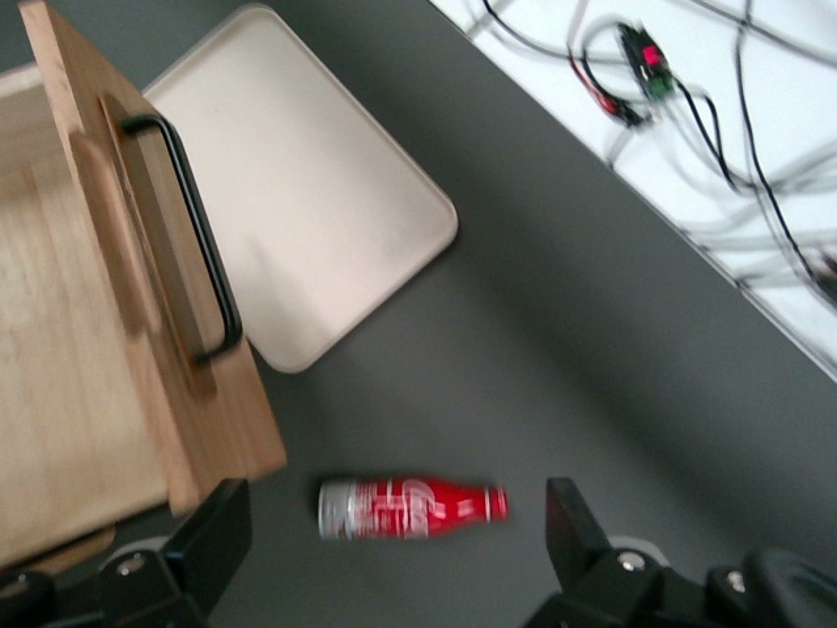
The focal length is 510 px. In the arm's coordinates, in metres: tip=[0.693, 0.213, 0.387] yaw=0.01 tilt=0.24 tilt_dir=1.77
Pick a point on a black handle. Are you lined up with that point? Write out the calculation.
Black handle: pixel (132, 124)
Where the gripper would land: (436, 404)
Offset right in the image ≈ -0.172 m
Offset up in the image ≈ 0.189 m
Image right, in the arm's axes = (cos(yaw), sin(yaw)) = (cos(0.01), sin(0.01)) = (1.000, 0.010)
Image up, in the arm's axes = (-sin(yaw), cos(yaw)) = (-0.010, 1.000)
Move = offset right × image right + offset up × image up = -0.172 × (1.000, 0.010) + 0.189 × (-0.010, 1.000) = (-0.174, 0.187) m
Target = tip + move = (0.693, 0.213) + (-0.174, 0.187) = (0.519, 0.400) m
Length of the move = √((-0.174)² + 0.187²) = 0.255 m
Lined up (within 0.02 m)? 0.255 ≥ 0.02, so no
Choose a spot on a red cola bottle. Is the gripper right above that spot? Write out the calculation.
Red cola bottle: pixel (402, 506)
Where the gripper would land: (436, 404)
Offset right in the image ≈ -0.033 m
Offset up in the image ≈ -0.096 m
Image right, in the arm's axes = (cos(yaw), sin(yaw)) = (cos(0.01), sin(0.01)) = (1.000, 0.010)
Image up, in the arm's axes = (-sin(yaw), cos(yaw)) = (-0.010, 1.000)
Move = offset right × image right + offset up × image up = -0.033 × (1.000, 0.010) + (-0.096) × (-0.010, 1.000) = (-0.032, -0.096) m
Target = tip + move = (0.693, 0.213) + (-0.032, -0.096) = (0.661, 0.117) m
Length of the move = √((-0.032)² + (-0.096)²) = 0.101 m
Lined up (within 0.02 m)? 0.101 ≥ 0.02, so no
